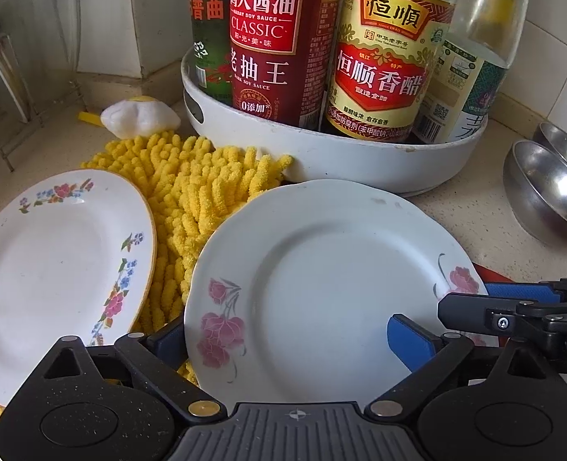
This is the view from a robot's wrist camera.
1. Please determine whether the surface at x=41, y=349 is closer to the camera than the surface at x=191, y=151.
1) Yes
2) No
1)
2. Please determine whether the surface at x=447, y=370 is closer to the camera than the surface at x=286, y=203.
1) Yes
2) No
1)
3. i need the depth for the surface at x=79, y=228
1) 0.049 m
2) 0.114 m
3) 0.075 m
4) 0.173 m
4)
